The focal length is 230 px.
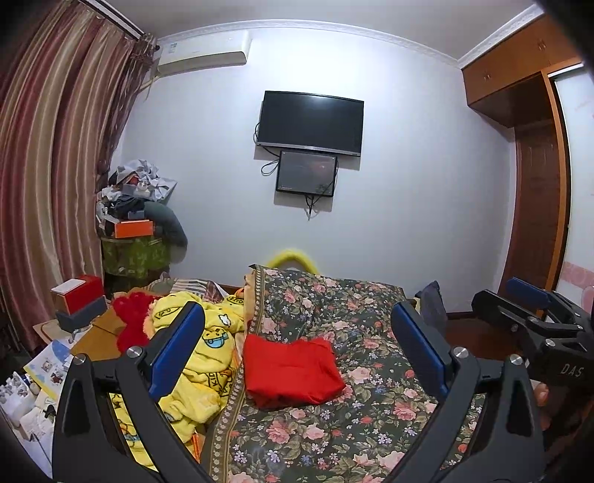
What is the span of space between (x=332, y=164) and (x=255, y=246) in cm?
80.9

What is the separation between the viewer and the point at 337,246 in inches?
65.29

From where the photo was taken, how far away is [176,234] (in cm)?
154.5

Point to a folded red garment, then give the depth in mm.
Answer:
(293, 373), 455 mm

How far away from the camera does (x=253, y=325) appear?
2.192ft

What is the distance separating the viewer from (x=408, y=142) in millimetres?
1490

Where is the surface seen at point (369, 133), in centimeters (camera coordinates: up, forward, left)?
(77.9, 149.2, -53.8)

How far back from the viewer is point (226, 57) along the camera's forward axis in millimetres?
1307

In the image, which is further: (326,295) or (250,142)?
(250,142)

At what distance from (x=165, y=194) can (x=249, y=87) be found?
1.05 m

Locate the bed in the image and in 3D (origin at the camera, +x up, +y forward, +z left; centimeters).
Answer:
[371,374], at (-32.4, 45.7, -17.9)

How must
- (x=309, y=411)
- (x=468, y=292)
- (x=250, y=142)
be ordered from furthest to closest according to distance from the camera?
1. (x=468, y=292)
2. (x=250, y=142)
3. (x=309, y=411)

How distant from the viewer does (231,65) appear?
55.27 inches

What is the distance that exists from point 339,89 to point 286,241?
1.23 meters

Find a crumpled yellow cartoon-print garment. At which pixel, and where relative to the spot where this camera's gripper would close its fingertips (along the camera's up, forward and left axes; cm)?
[201,357], offset (-24.5, 32.6, 22.8)

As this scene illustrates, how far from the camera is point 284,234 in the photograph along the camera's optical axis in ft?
5.43

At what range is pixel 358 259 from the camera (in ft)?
5.48

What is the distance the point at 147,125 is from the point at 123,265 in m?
1.22

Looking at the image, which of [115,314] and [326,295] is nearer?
[115,314]

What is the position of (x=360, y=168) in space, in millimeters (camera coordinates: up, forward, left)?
(516, 1544, -460)
